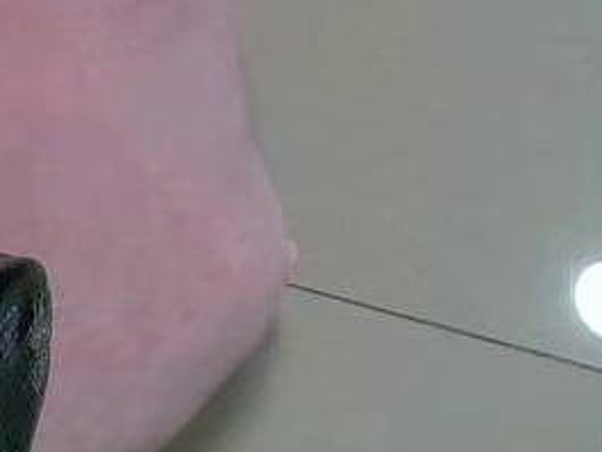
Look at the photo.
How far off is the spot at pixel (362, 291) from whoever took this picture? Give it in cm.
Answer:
Estimated at 79.2 centimetres.
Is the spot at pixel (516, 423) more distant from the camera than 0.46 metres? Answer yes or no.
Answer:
yes
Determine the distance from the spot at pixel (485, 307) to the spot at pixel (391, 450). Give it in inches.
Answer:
Around 5.9 inches, point to point.
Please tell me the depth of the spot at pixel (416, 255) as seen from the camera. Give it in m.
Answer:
The camera is 0.811 metres from the spot at pixel (416, 255).
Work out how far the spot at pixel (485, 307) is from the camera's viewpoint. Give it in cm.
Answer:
Around 79.3 centimetres.
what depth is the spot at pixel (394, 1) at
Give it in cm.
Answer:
Maybe 92.8 centimetres.
